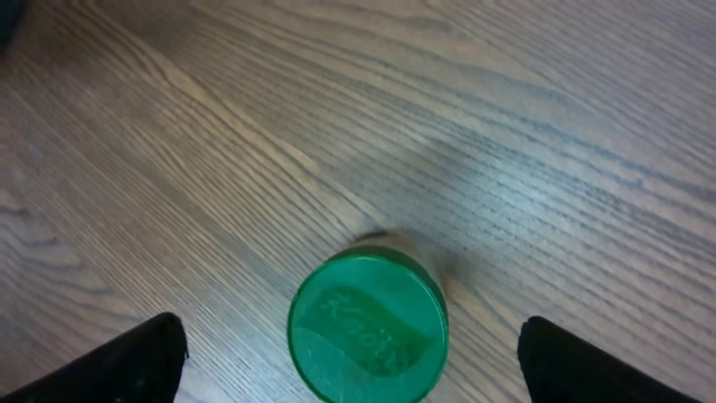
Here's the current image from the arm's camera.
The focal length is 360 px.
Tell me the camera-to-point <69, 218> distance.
27.5 centimetres
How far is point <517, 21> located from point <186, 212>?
24.7 centimetres
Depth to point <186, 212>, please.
25.5 centimetres
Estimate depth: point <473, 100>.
21.8 centimetres
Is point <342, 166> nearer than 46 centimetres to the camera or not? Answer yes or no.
Yes
